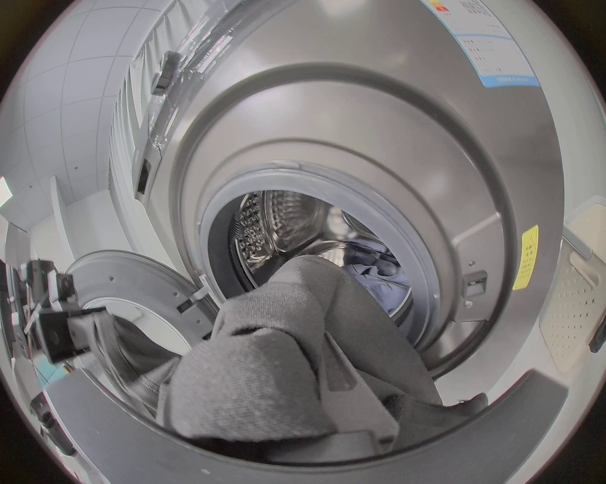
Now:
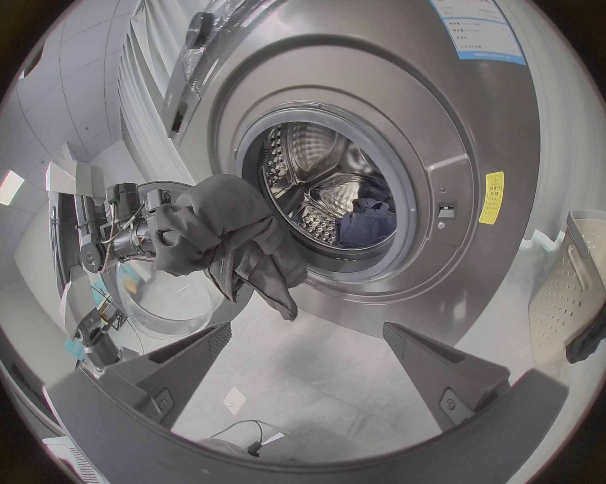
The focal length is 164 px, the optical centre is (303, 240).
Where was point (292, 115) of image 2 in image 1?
[265, 180]
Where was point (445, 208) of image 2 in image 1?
[473, 283]
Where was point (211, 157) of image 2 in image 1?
[175, 227]
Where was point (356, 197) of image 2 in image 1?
[342, 264]
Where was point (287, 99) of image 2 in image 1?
[258, 159]
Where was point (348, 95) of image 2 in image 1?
[341, 149]
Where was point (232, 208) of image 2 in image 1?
moved
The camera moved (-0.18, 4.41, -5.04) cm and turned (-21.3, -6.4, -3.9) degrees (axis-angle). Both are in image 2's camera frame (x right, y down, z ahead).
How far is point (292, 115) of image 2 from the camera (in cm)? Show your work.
Match in image 1: (265, 180)
Lens distortion: too large to triangulate
Depth by eye ≈ 15.6 cm
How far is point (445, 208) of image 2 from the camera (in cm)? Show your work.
Match in image 1: (473, 283)
Lens distortion: too large to triangulate
Depth by eye ≈ 13.6 cm
